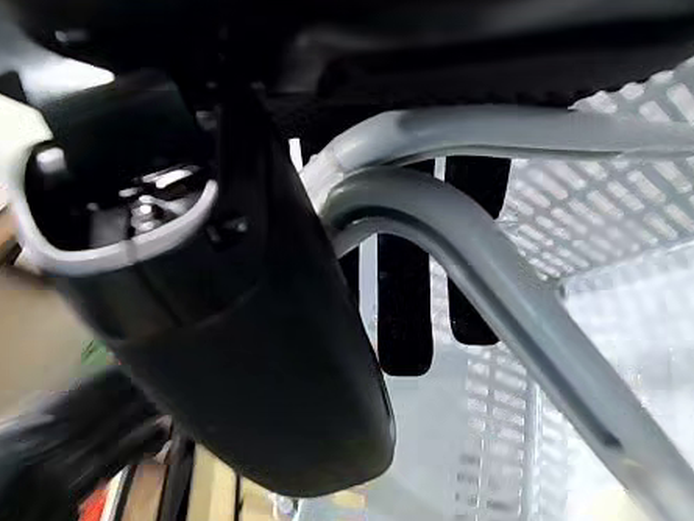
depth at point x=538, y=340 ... 7.7 cm
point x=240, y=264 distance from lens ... 5.7 cm
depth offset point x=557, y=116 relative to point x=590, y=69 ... 3.1 cm
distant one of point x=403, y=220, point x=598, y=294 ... point x=598, y=294
